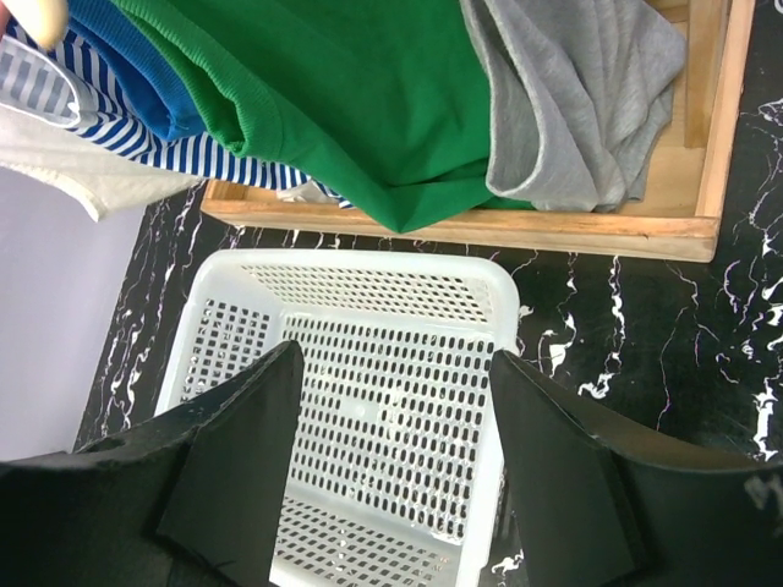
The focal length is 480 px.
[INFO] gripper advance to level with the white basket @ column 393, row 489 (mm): 68
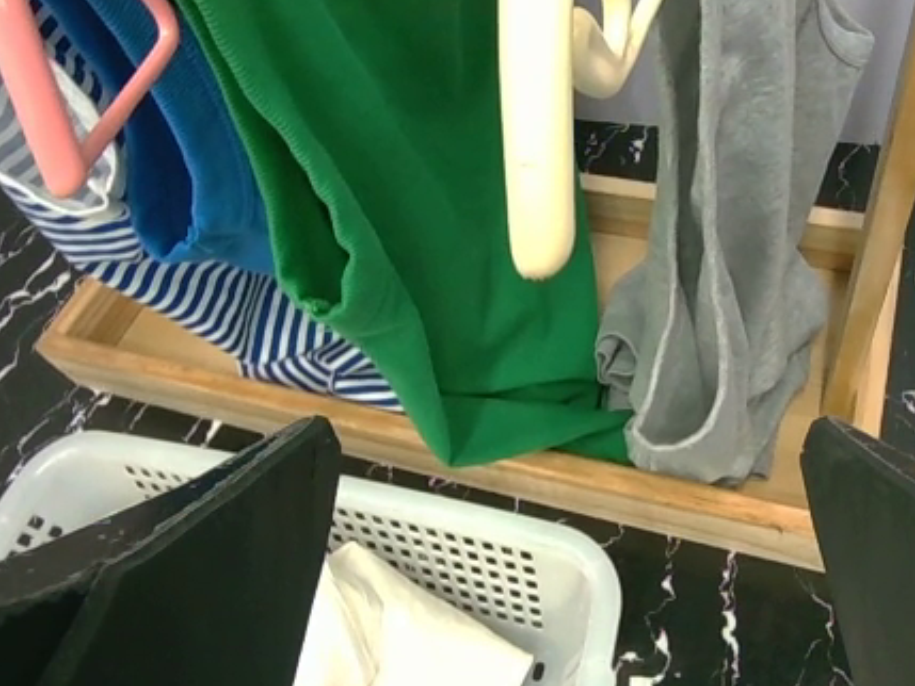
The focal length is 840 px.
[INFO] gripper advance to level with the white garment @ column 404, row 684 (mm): 49
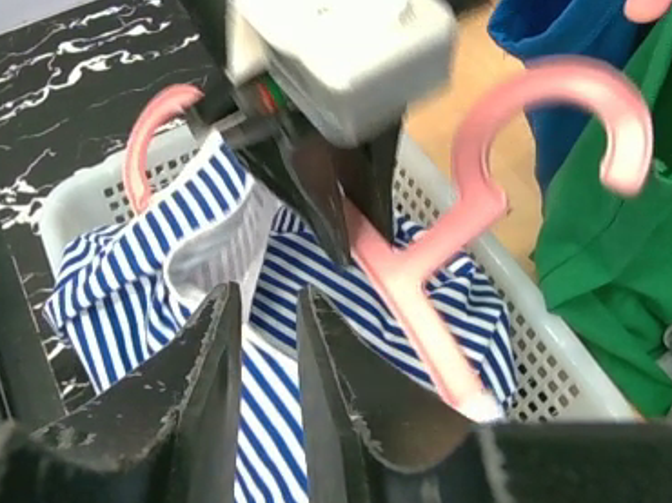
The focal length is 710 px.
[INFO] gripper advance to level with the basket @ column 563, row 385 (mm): 112
